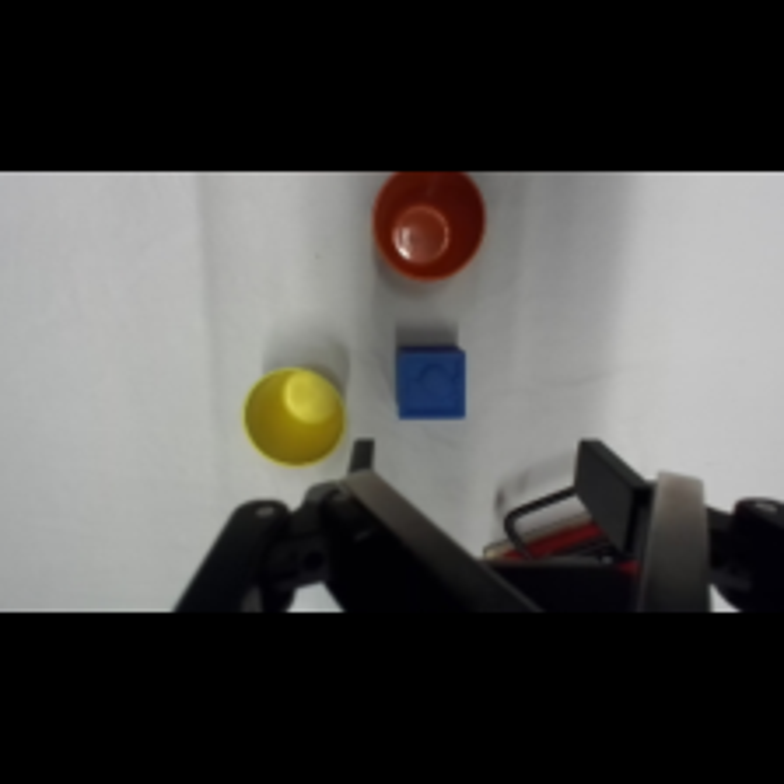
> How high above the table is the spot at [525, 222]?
0.0 cm
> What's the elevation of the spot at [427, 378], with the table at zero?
4.7 cm
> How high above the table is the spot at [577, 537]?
2.0 cm
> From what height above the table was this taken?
40.0 cm
